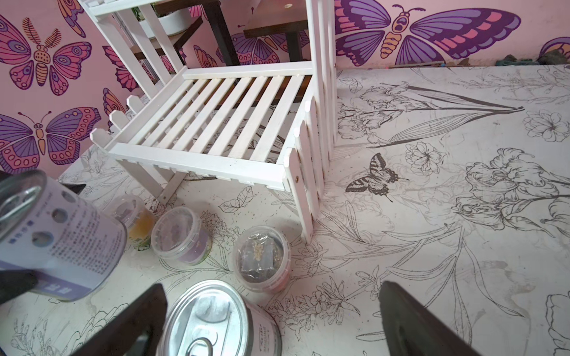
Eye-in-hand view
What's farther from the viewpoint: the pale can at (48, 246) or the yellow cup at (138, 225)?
The yellow cup is further.

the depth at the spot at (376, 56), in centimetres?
Maybe 54.1 cm.

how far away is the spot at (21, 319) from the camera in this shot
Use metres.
Roughly 0.346 m.

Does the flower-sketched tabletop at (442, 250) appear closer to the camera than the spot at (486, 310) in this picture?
no

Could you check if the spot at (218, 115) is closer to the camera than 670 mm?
yes

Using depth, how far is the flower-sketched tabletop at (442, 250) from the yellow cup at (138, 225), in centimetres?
43.0 cm

